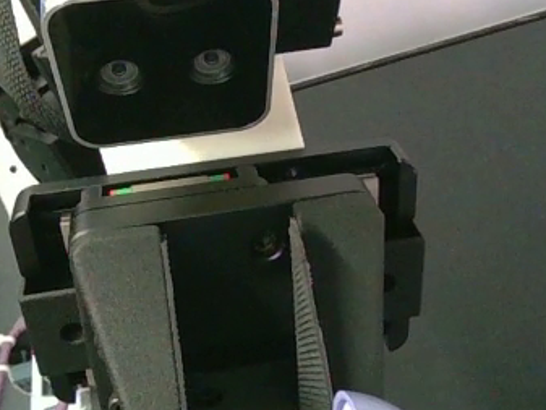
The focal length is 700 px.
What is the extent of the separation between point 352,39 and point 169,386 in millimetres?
697

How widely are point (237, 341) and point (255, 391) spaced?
0.050 ft

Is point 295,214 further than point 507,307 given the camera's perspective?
No

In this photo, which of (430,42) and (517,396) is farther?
(430,42)

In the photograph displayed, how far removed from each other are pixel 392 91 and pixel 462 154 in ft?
0.376

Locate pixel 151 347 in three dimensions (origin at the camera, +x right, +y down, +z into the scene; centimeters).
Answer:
(-2.5, 2.9, 14.5)

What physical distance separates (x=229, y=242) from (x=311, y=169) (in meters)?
0.031

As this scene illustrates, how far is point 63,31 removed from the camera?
122 mm

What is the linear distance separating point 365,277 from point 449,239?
450 millimetres

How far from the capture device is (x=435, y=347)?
52.1 cm

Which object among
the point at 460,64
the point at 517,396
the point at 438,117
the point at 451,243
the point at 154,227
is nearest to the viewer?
the point at 154,227

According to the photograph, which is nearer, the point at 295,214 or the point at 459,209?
the point at 295,214

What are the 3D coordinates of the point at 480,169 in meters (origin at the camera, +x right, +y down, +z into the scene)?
(0.183, -0.033, 0.630)

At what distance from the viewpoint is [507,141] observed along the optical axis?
647 millimetres

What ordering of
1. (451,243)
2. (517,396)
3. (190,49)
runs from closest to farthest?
(190,49), (517,396), (451,243)

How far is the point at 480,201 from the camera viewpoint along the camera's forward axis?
60.5 cm

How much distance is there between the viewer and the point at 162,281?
0.490ft

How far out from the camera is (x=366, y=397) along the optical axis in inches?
4.79

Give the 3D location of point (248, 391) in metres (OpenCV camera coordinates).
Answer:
(-0.007, 0.048, 0.186)

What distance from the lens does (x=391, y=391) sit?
0.504 meters

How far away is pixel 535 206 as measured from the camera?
59.2 centimetres

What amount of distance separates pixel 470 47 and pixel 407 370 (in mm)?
386

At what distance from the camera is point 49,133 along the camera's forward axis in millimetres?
273
